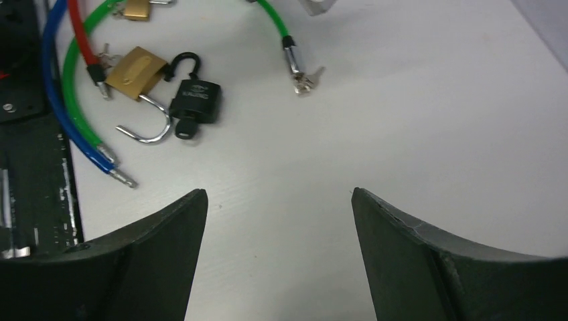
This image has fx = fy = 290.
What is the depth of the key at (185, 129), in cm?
35.6
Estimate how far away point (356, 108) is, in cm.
39.3
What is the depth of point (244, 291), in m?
0.31
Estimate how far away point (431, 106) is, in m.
0.40
